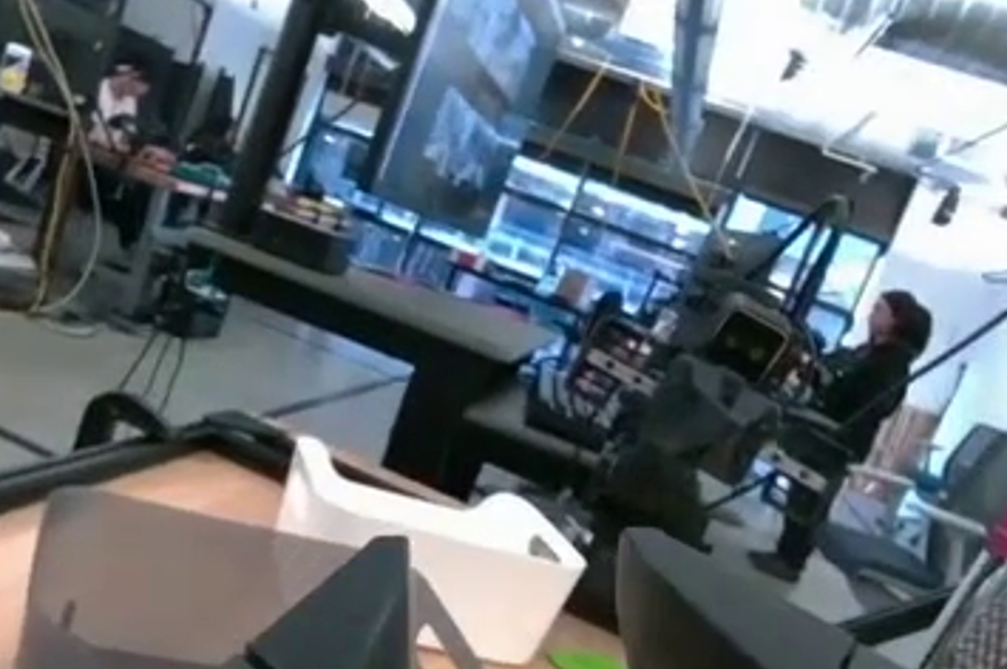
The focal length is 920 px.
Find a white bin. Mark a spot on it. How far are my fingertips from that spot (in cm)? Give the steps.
Where the fingertips would meet: at (507, 564), depth ≈ 11.0 cm
White bin: at (500, 565), depth ≈ 58.7 cm
Ahead = object depth - fingertip depth = 58.7 - 11.0 = 47.7 cm
Right of the fingertips ≈ 4.0 cm
Down from the fingertips ≈ 8.4 cm
Total distance = sqrt(ahead^2 + right^2 + down^2) = sqrt(47.7^2 + 4.0^2 + 8.4^2) = 48.6 cm
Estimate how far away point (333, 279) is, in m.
1.20
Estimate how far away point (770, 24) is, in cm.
428.3
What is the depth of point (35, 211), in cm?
467.1
